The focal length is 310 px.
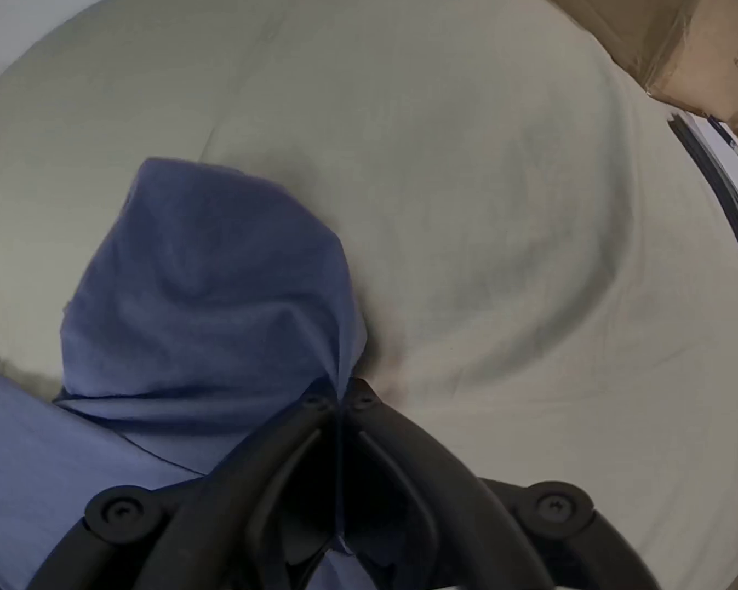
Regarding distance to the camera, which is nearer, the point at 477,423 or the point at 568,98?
the point at 477,423

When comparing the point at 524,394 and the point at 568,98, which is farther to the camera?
the point at 568,98

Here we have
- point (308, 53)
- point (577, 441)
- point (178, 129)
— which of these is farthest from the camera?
point (308, 53)

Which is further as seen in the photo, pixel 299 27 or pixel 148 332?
pixel 299 27

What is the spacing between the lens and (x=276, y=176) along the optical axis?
142 mm

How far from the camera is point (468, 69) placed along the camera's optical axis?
171 mm

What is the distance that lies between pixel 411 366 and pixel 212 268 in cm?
9.2

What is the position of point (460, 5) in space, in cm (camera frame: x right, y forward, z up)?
(10.0, 20.5, 27.3)

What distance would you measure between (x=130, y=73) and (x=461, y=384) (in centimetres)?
34.5

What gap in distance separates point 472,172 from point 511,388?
4.09 inches

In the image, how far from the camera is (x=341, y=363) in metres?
0.113

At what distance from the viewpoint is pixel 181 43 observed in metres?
0.182

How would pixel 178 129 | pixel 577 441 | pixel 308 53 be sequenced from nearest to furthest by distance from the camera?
pixel 577 441, pixel 178 129, pixel 308 53

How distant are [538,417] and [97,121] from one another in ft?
1.133

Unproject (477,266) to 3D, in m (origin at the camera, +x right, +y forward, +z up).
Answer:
(0.048, 0.133, 0.012)

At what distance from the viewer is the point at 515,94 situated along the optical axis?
0.166 meters

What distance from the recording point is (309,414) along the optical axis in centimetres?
8.7

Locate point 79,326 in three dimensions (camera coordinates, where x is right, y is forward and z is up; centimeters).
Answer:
(-13.5, 10.4, -2.1)

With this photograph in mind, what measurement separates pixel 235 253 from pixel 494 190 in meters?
0.127

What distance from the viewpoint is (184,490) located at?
55mm

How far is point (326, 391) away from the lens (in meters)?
0.101

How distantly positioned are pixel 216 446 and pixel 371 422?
0.071 meters

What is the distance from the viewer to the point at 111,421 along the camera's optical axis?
0.107 meters
